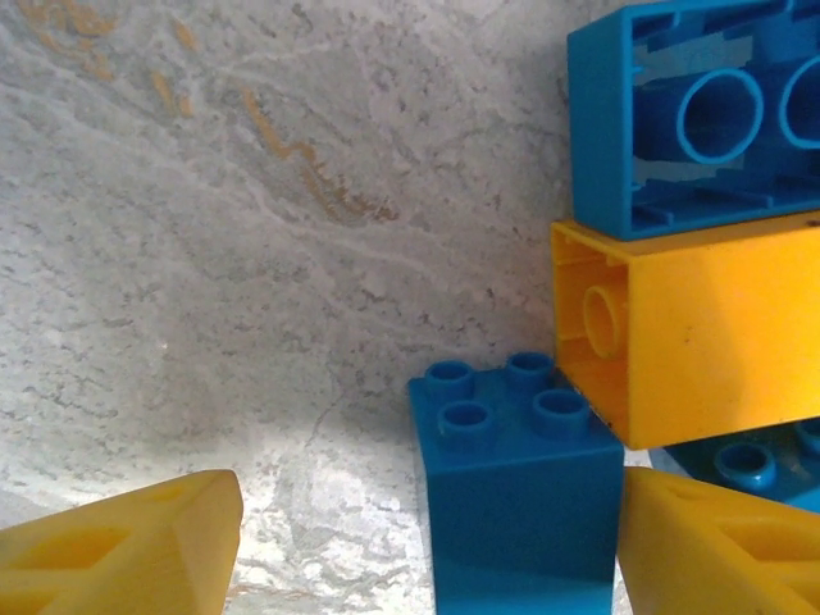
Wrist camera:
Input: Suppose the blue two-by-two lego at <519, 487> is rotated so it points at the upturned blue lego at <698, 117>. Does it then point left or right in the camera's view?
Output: Right.
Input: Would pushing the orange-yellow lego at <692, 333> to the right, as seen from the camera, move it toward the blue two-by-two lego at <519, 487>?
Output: No.
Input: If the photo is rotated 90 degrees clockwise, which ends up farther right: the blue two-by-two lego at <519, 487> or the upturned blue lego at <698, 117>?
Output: The upturned blue lego.
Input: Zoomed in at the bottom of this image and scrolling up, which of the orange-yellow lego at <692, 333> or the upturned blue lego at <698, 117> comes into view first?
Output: The orange-yellow lego.
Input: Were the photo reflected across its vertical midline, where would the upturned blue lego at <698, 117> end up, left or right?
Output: Left.
